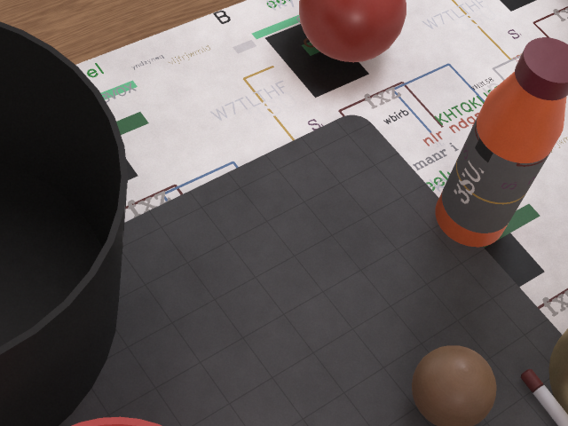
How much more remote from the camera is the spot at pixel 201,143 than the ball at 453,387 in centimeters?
11.6
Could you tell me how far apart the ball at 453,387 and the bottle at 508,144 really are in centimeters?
12.7
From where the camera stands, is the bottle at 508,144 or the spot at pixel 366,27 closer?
bottle at 508,144
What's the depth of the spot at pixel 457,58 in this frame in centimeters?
68.4
